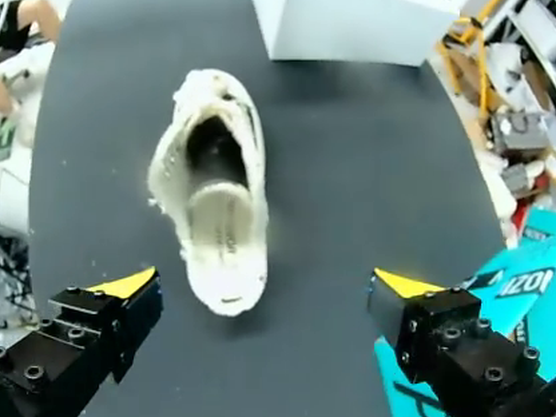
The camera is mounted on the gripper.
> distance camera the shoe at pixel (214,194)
Estimated at 0.231 m.
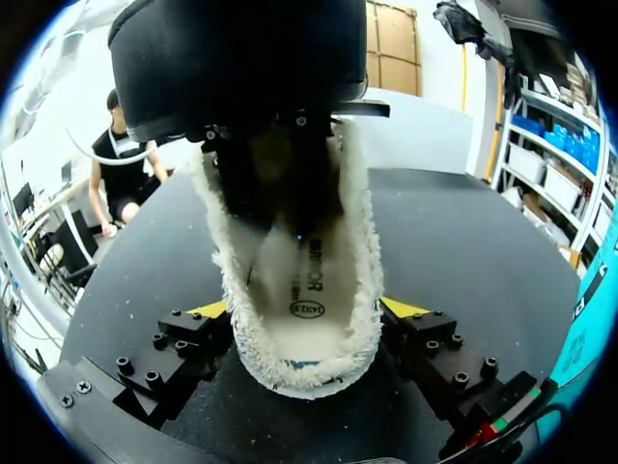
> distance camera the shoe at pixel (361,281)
Estimated at 0.082 m.
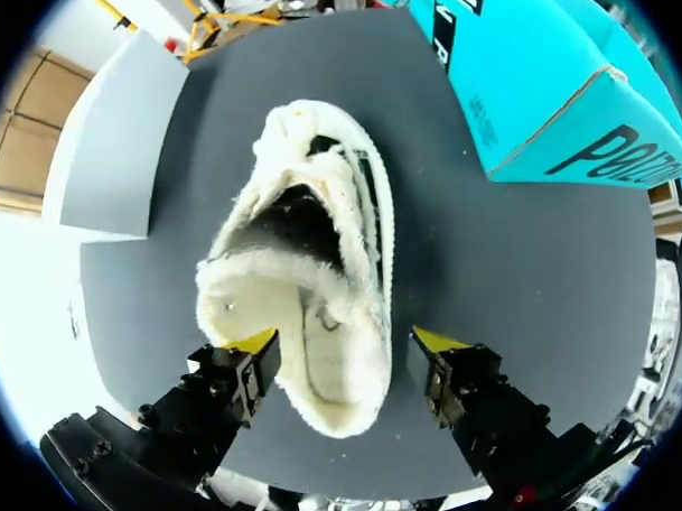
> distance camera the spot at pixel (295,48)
Estimated at 0.213 m.
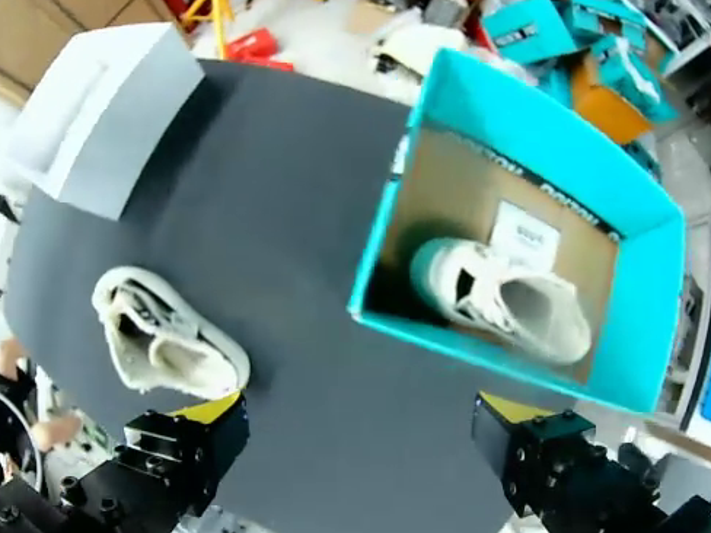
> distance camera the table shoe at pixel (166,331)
Estimated at 0.289 m.
